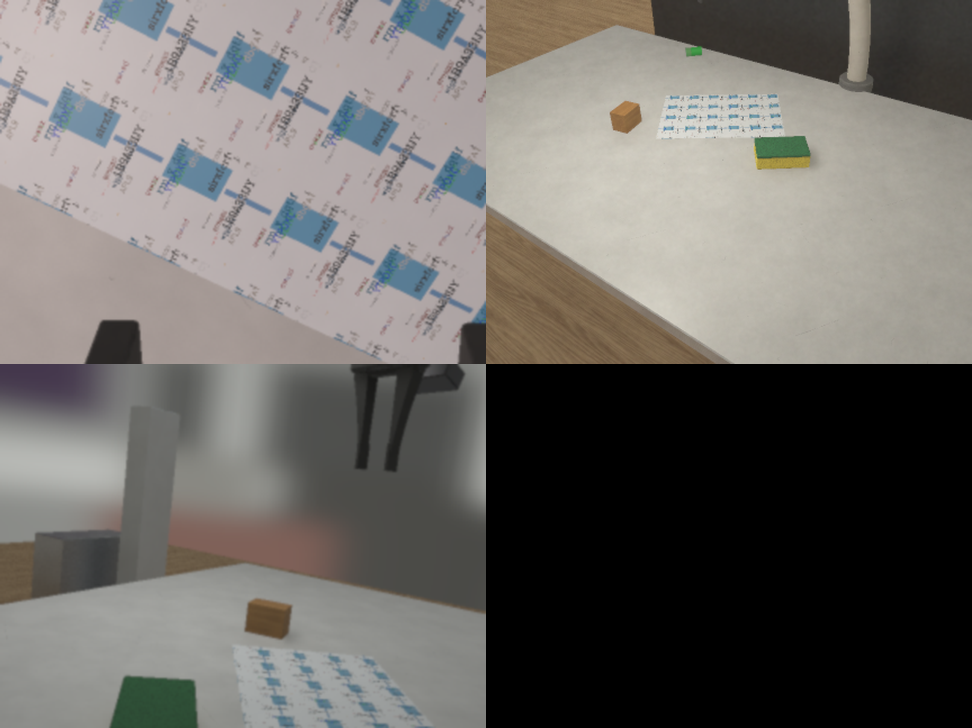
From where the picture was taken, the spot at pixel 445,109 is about 385 mm away.
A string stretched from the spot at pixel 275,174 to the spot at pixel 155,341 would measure 100 mm.
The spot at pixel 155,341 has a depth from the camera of 435 mm.
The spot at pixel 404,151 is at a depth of 393 mm.
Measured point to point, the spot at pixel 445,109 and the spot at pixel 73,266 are 177 mm apart.
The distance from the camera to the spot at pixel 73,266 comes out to 423 mm.
